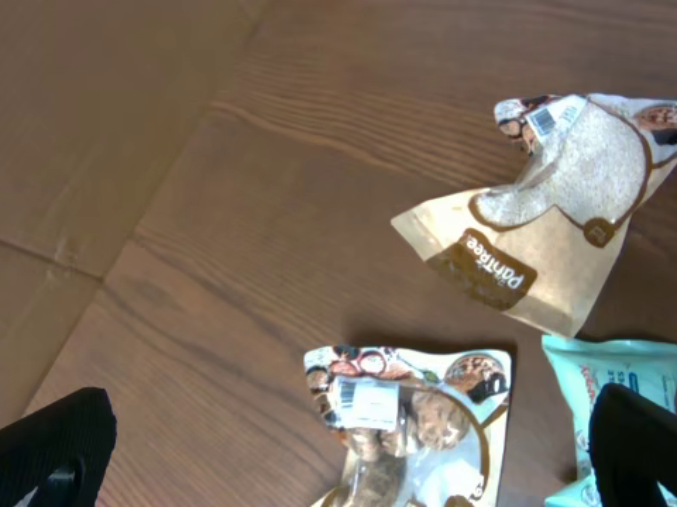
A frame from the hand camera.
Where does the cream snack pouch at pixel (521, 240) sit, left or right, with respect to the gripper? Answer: right
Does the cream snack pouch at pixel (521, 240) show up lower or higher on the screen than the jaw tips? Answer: Higher.
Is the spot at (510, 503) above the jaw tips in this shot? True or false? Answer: False.
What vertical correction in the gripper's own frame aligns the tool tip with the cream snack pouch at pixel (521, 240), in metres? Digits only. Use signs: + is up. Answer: -0.075
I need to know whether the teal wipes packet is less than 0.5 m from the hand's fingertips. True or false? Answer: True.
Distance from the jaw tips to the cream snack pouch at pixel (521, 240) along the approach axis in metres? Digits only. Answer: 0.257
